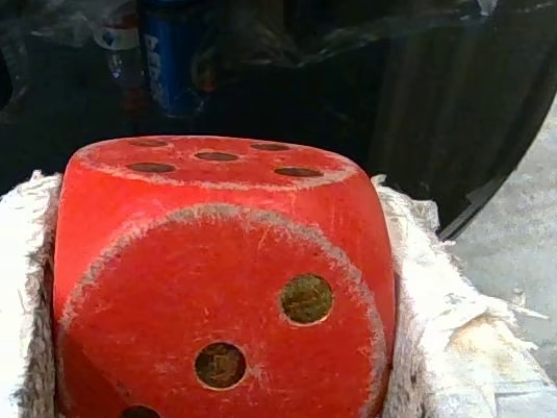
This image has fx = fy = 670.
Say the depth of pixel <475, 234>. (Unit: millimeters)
About 963 mm

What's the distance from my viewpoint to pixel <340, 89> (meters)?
About 0.474 m

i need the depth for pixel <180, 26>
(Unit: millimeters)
About 516 mm

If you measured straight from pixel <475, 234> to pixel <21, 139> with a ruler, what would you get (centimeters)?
About 69.2 cm

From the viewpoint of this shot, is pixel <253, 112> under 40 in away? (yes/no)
Yes

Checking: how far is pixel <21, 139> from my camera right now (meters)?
About 0.426 m

